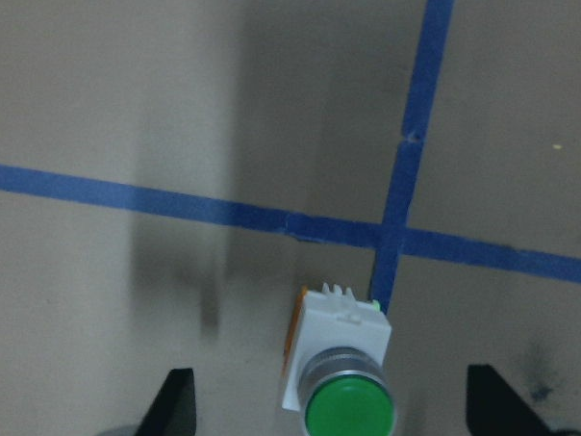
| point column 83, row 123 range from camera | 161 mm |
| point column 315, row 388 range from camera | 122 mm |
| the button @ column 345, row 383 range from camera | 119 mm |
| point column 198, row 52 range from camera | 158 mm |
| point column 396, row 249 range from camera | 174 mm |
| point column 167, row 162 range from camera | 165 mm |
